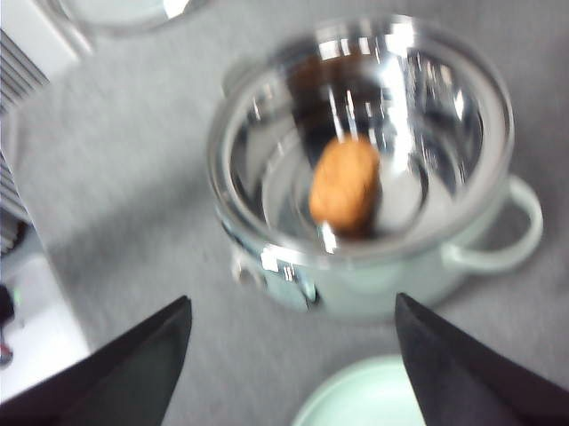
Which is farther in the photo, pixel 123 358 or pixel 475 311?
pixel 475 311

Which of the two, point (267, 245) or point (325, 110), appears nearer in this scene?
point (267, 245)

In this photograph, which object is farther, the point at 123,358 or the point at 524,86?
the point at 524,86

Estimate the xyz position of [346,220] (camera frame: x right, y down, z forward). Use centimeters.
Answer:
(4.6, 0.7, 34.1)

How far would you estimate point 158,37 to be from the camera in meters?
0.687

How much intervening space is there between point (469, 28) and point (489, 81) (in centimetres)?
27.8

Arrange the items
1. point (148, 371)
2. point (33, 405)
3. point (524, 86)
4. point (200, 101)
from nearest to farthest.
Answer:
point (33, 405) → point (148, 371) → point (524, 86) → point (200, 101)

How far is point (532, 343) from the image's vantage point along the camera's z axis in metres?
0.336

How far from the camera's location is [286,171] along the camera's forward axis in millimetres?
429

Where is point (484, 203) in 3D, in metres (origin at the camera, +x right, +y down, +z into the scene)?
(0.126, -0.006, 0.265)

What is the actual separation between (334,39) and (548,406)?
35.6 cm

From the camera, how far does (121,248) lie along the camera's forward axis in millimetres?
481

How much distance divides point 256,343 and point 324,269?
155mm

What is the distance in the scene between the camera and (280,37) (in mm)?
616

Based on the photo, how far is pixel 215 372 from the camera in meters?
0.382

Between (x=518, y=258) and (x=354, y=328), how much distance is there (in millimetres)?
167

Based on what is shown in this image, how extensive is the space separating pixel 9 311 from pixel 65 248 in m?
0.093

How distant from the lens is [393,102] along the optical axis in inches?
15.83

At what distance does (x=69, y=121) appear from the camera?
0.626 meters

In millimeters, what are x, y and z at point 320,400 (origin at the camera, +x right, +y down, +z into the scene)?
(23, 152, 325)

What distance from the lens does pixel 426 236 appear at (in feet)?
0.849

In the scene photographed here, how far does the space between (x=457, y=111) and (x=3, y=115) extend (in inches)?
27.98

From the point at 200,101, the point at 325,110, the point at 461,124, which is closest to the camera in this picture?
the point at 461,124
